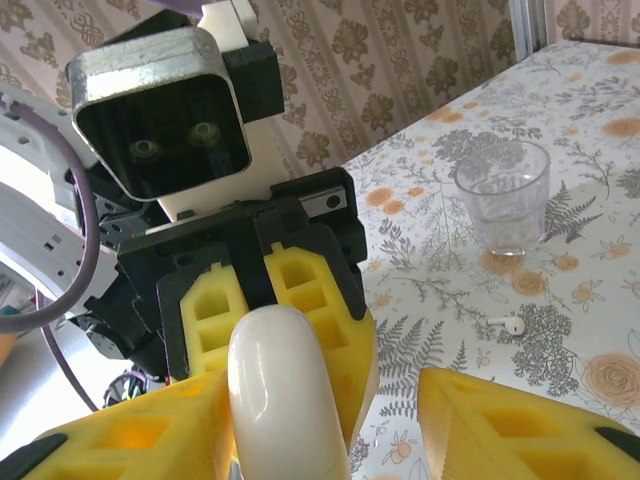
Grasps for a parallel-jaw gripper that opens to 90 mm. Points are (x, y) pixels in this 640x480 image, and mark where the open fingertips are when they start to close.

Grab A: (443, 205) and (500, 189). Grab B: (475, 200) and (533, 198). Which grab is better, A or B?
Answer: A

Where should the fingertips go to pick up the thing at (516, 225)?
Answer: [[456, 203], [557, 195]]

